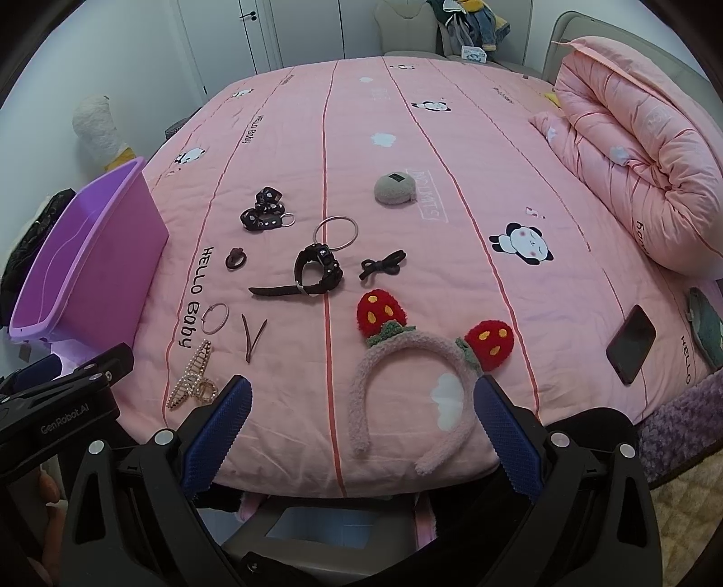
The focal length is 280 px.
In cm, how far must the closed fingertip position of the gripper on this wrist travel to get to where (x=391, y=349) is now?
18.4

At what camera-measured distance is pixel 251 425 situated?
296mm

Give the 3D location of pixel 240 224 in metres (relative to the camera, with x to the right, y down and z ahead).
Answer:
(-0.228, -0.155, 0.464)

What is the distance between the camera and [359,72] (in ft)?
3.018

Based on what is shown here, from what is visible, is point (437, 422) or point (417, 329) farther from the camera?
point (417, 329)

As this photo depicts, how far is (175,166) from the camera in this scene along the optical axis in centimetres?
61.1

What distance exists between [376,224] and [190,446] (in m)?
0.419

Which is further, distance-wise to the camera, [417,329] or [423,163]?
[423,163]

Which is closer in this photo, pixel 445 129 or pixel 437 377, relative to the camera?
pixel 437 377

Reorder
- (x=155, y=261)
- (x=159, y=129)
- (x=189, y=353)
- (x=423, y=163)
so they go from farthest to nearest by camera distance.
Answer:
(x=159, y=129) → (x=423, y=163) → (x=155, y=261) → (x=189, y=353)

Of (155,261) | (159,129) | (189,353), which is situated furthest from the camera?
(159,129)

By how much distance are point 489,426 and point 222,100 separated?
4.813 ft

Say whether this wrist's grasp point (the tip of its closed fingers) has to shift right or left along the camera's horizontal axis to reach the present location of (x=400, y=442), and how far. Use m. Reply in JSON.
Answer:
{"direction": "right", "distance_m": 0.041}

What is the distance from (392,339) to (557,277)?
0.304 m

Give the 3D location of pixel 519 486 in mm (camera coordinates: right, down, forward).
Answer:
(50, 57, 65)

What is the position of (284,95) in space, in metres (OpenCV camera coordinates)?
(-0.307, -0.828, 0.811)

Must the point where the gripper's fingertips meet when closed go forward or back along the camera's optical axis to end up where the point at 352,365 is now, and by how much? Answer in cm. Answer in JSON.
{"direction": "forward", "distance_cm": 19.9}

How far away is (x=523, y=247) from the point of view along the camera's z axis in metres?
0.405

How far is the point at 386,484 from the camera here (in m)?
0.285

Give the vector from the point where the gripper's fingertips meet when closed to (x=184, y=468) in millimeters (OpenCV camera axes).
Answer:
(-53, 11, -70)

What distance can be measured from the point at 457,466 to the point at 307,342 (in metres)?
0.241

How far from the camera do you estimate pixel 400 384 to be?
312 mm

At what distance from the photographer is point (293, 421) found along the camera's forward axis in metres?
0.298

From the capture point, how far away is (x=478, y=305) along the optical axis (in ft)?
1.174

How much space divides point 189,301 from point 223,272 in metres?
0.076

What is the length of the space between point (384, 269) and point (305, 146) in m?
0.428

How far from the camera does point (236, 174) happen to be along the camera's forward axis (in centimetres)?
54.7
